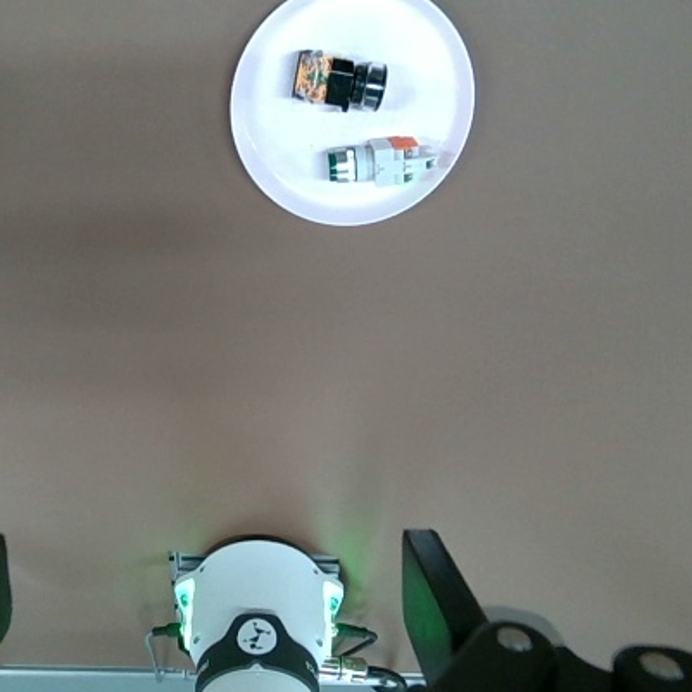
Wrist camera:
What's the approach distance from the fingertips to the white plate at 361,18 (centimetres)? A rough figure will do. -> 35 centimetres
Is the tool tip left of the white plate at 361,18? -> Yes
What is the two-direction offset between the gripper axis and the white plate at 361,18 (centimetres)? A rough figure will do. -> 10 centimetres right, then 23 centimetres up
